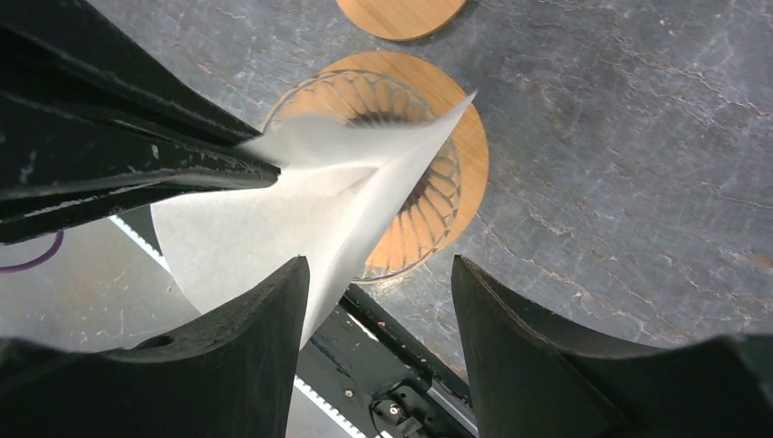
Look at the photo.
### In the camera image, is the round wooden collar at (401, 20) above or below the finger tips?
Above.

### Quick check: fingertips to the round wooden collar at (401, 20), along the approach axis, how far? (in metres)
0.234 m.

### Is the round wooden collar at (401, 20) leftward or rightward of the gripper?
Right.

